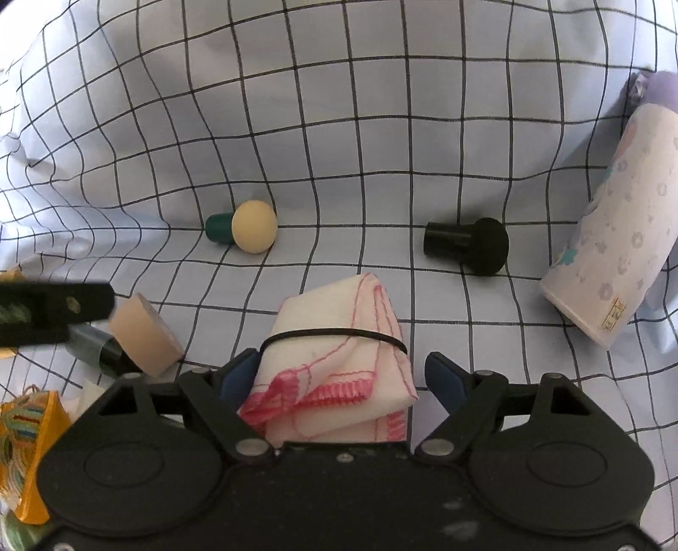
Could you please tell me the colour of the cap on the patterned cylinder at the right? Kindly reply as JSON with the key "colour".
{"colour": "purple"}
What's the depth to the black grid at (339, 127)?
158 millimeters
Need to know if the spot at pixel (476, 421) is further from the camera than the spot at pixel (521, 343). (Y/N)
N
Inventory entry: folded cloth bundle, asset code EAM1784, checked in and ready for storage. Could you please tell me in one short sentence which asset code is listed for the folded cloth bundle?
The asset code listed for the folded cloth bundle is EAM1784.
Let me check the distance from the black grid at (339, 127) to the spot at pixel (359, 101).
18 millimeters
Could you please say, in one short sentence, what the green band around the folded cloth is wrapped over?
The band around the folded cloth is actually black, and it is wrapped over the middle of the cloth.
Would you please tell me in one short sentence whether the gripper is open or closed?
The gripper is open, with its two fingers apart.
